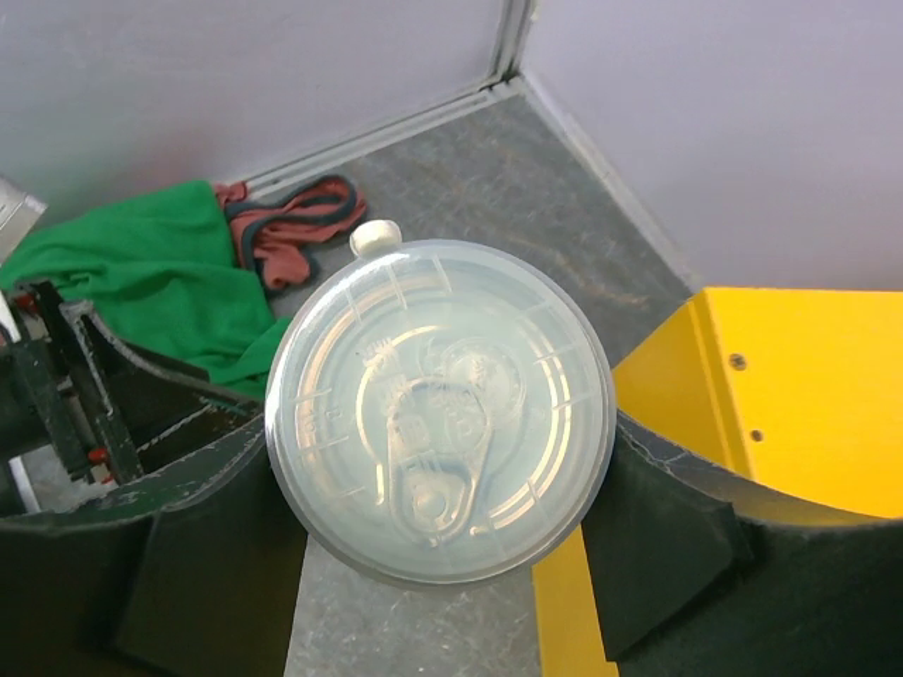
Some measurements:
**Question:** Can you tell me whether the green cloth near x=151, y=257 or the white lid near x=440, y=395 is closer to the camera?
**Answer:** the white lid

